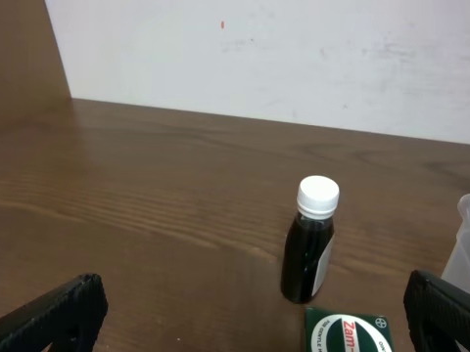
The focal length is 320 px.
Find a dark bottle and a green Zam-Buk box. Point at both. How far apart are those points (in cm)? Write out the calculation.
Dark bottle: pixel (311, 231), depth ~ 24.1 cm
Green Zam-Buk box: pixel (338, 332), depth ~ 22.8 cm
Offset in the image plane ~ 7.3 cm
Depth offset = 24.1 - 22.8 = 1.3 cm
Straight-line distance = sqrt(offset in the image plane**2 + depth offset**2) = sqrt(7.3**2 + 1.3**2) = 7.4 cm
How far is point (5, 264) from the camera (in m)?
0.31
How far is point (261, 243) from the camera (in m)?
0.34
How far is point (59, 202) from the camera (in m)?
0.39
